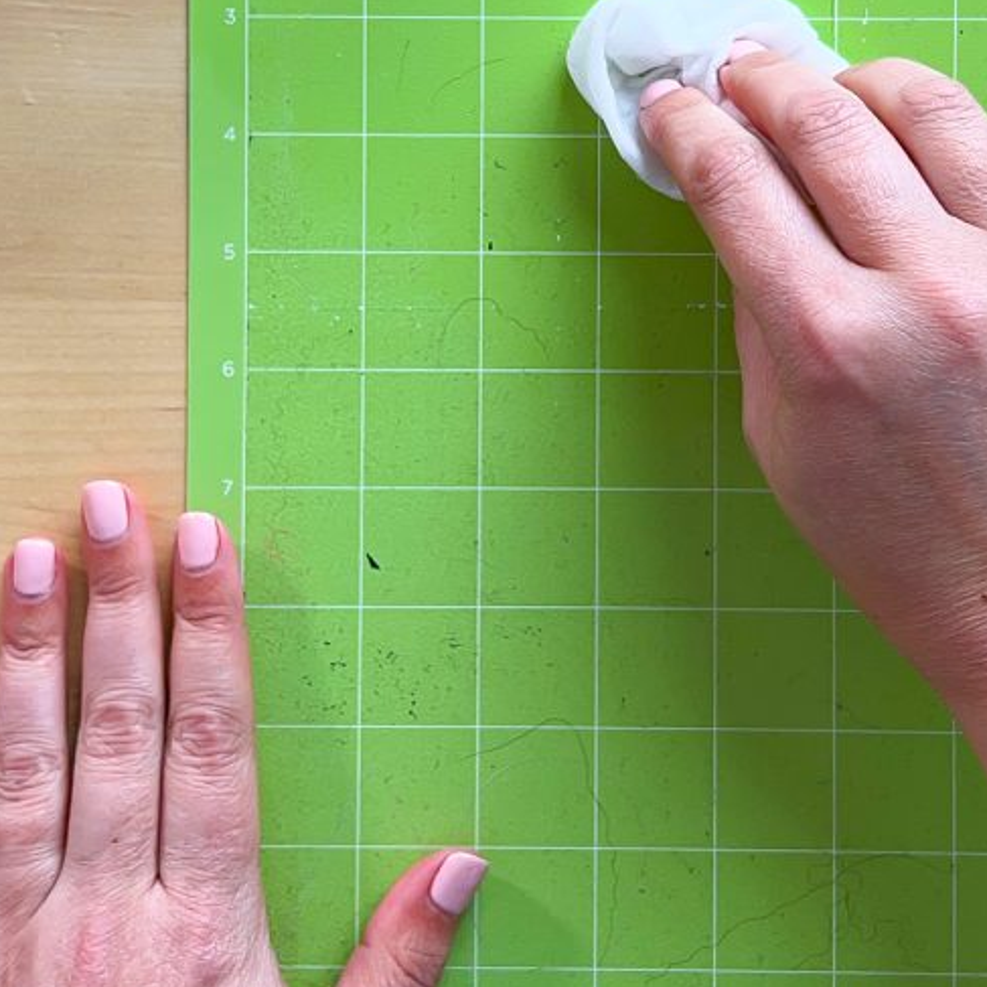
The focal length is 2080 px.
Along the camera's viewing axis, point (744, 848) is 17.7 inches out.
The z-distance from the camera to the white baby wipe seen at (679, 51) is 16.5 inches.
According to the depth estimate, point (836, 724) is 17.7 inches from the camera.
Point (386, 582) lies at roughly 17.7 inches from the camera.
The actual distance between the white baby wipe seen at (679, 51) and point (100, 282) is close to 5.4 inches.
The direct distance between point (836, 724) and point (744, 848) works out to 1.3 inches.
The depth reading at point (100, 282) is 17.6 inches.
